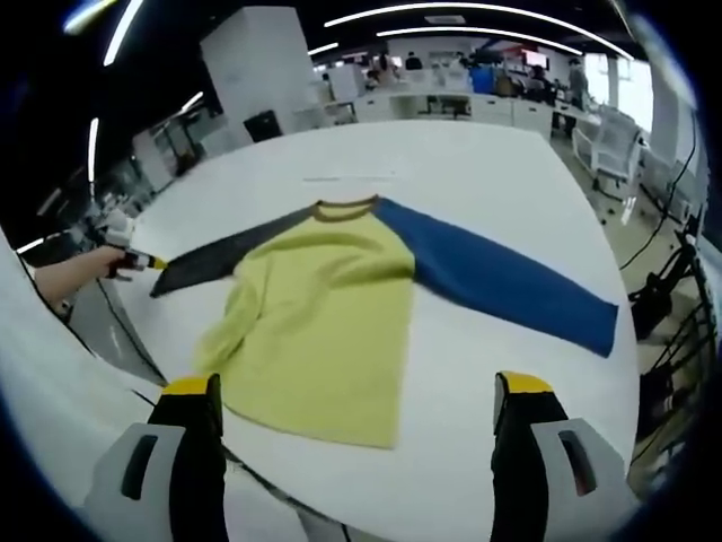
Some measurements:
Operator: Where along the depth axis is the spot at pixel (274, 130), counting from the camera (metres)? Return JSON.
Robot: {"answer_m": 2.403}
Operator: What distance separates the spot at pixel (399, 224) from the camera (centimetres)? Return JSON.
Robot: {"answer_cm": 38.2}
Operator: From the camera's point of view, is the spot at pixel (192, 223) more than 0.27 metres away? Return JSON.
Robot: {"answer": true}
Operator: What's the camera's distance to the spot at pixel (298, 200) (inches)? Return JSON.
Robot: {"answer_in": 21.1}
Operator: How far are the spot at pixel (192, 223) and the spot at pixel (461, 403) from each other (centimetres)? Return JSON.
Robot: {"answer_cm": 85.3}
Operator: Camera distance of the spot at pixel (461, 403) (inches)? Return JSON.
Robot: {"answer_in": 7.4}
